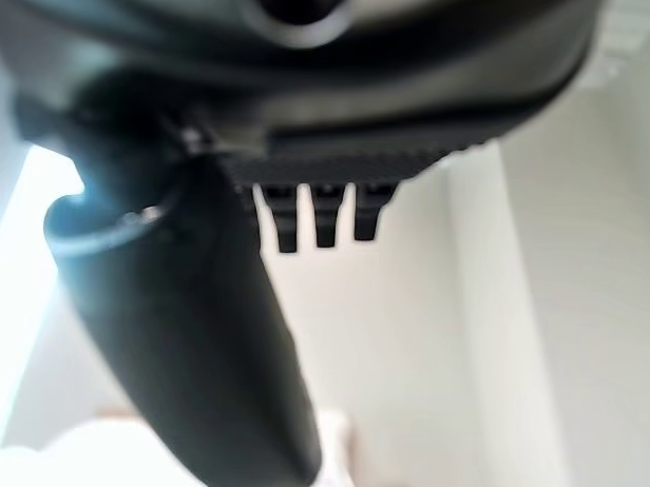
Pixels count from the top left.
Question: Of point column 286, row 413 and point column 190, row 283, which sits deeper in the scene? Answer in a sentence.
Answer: In terms of distance to the camera, between point column 286, row 413 and point column 190, row 283 the larger belongs to point column 286, row 413.

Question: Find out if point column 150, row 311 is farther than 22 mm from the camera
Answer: Yes

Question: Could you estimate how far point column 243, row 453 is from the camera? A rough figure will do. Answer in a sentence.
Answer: Point column 243, row 453 has a depth from the camera of 73 mm.

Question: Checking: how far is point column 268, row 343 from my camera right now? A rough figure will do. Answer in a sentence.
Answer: The camera is separated from point column 268, row 343 by 71 mm.

